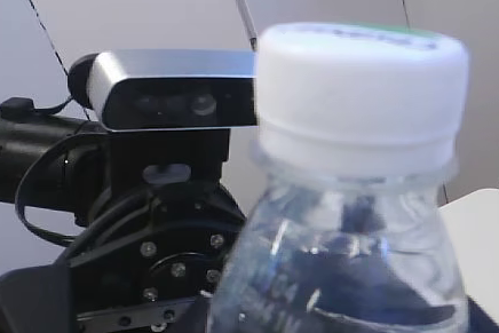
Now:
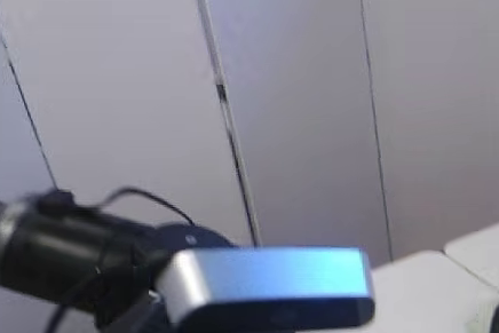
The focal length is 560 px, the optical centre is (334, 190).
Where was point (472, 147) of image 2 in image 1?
out of view
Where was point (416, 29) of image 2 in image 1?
out of view
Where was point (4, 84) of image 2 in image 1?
[52, 63]
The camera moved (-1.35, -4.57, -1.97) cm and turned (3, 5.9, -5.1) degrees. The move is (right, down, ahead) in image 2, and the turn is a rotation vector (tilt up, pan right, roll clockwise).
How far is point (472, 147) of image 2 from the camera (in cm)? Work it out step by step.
Match in image 1: out of view, so can't triangulate
Depth by eye ≈ 161.7 cm
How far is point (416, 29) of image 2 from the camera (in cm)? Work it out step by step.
Match in image 1: out of view, so can't triangulate
Depth by eye ≈ 144.0 cm
